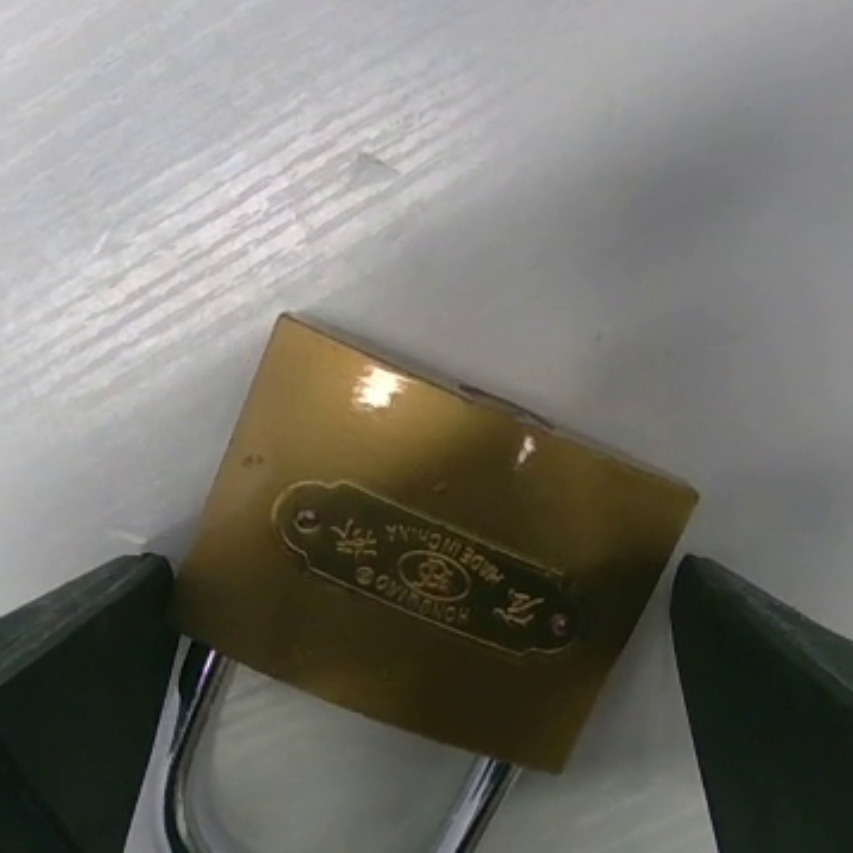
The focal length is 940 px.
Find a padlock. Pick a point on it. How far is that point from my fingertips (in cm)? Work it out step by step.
Where the fingertips would meet: at (422, 568), depth ≈ 15.0 cm
Padlock: at (422, 553), depth ≈ 13.4 cm
Forward = object depth − fingertip depth = 13.4 − 15.0 = -1.6 cm
Right of the fingertips ≈ 0.1 cm
Down from the fingertips ≈ -0.4 cm
Distance = √(forward² + right² + down²) = √((-1.6)² + 0.1² + (-0.4)²) = 1.7 cm
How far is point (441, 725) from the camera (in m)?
0.140
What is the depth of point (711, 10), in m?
0.134
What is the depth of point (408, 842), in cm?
16.4
